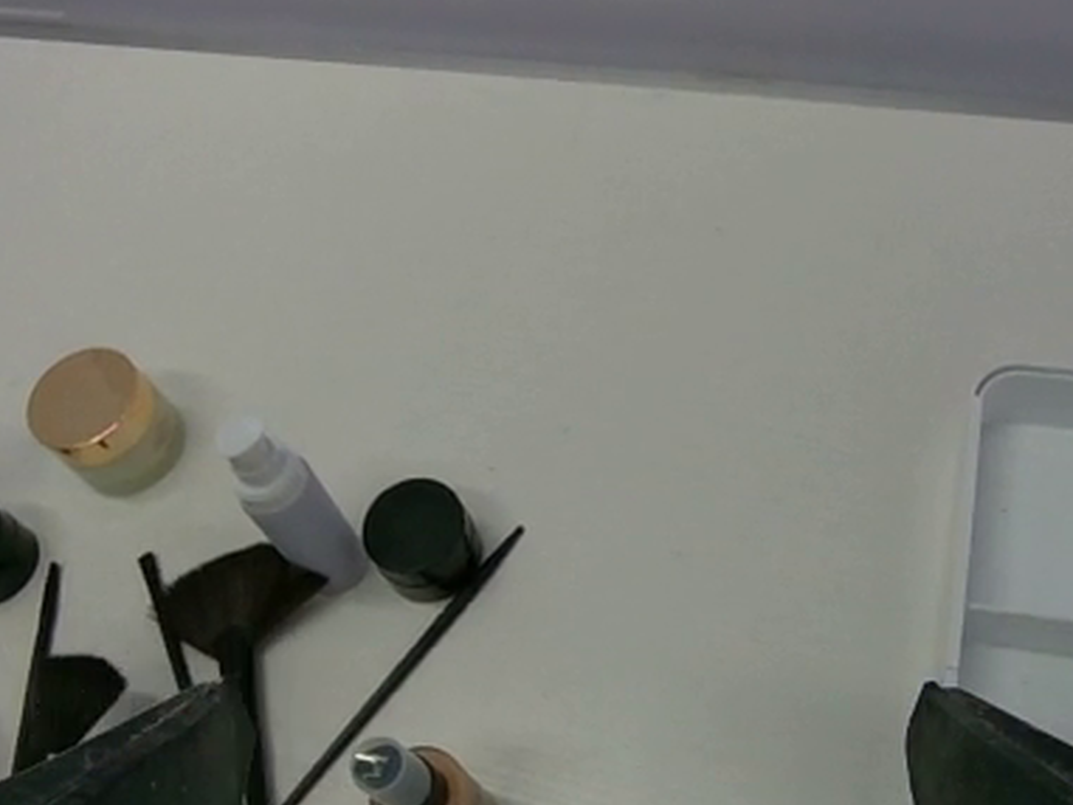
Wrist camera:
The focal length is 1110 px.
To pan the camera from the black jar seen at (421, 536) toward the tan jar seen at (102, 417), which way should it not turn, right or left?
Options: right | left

right

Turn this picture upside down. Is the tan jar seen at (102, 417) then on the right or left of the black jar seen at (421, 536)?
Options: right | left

right

